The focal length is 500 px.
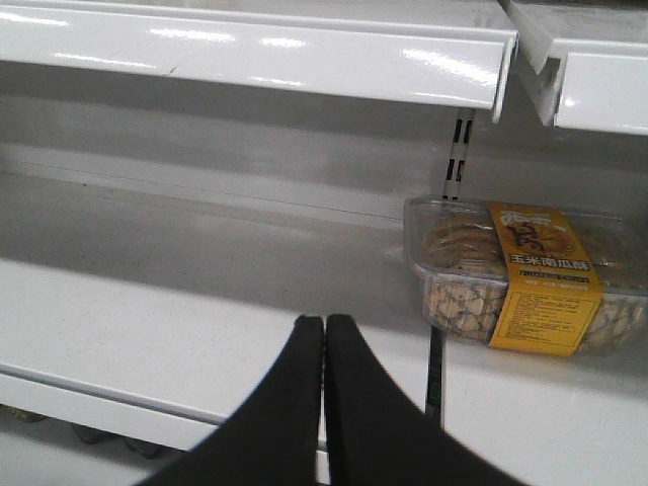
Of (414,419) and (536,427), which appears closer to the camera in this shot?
(414,419)

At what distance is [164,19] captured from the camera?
0.858 feet

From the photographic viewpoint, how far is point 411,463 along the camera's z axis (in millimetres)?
63

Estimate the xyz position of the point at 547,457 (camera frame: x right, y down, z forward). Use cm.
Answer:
(16.1, 16.7, 36.7)

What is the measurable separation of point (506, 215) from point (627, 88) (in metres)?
0.338

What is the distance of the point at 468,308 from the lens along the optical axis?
17.93 inches

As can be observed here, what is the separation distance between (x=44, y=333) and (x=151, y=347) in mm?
104

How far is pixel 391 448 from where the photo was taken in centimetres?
6.7

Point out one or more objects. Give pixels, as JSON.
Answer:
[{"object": "yellow label band", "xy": [527, 273]}]

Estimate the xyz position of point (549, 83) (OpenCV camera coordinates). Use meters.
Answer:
(0.094, -0.060, 0.212)

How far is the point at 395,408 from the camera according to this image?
78mm

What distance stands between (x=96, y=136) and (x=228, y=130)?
20.4cm

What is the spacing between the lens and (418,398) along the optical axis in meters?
0.405

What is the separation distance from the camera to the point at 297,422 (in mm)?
74

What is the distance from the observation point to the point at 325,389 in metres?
0.100

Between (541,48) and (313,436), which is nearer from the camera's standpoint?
(313,436)

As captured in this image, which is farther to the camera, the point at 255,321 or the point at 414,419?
the point at 255,321

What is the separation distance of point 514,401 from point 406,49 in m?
0.307
